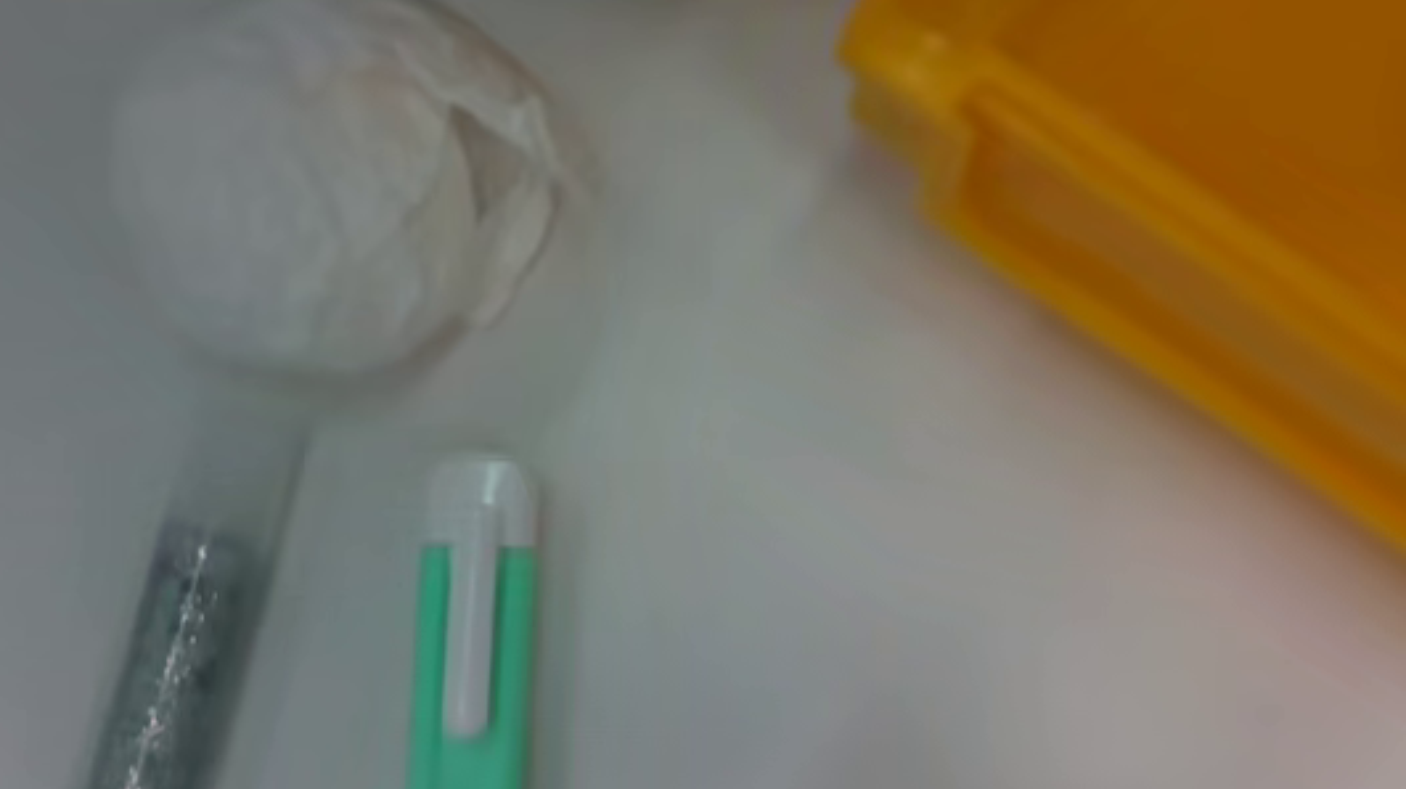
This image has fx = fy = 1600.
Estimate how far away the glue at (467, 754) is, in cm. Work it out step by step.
Physical size ≈ 1.5 cm
Endpoints: (412, 751), (525, 758)
Size in the image = sqrt((525 - 412)^2 + (758 - 751)^2) = 113 px
Distance from the camera = focal length * physical size / size in the image = 1600 * 1.5 / 113 = 21.2 cm
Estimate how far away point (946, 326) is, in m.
0.225
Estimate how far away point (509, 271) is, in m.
0.228
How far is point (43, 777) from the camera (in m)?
0.222
